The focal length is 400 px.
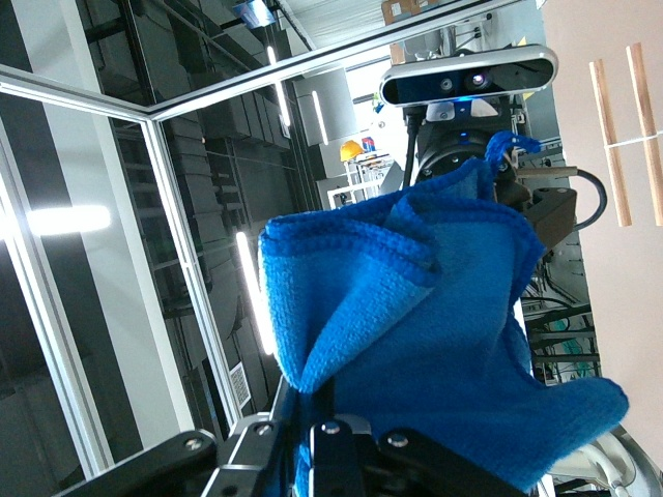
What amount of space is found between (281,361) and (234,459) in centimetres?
4.0

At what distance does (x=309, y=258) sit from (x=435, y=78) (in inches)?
5.61

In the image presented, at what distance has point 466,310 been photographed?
14.7 cm

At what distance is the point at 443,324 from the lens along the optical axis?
0.145m

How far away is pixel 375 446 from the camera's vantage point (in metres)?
0.112

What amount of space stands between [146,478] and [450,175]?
14.1 centimetres

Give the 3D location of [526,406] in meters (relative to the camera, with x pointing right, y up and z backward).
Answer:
(0.068, -0.055, -0.140)

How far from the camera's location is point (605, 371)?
1071mm

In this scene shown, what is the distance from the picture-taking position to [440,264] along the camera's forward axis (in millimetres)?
146

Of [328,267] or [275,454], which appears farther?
[328,267]

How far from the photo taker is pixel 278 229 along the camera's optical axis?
0.429 feet

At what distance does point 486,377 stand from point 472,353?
0.010 m

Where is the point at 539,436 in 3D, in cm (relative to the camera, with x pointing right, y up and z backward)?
(6.9, -6.2, -13.3)

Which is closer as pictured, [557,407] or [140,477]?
[140,477]

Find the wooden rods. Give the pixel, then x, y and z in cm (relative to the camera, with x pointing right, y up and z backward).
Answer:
(646, 120), at (41.4, 17.1, -52.5)

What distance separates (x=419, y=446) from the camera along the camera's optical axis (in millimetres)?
105

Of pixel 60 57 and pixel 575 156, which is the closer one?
pixel 575 156

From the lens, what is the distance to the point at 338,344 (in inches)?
5.15
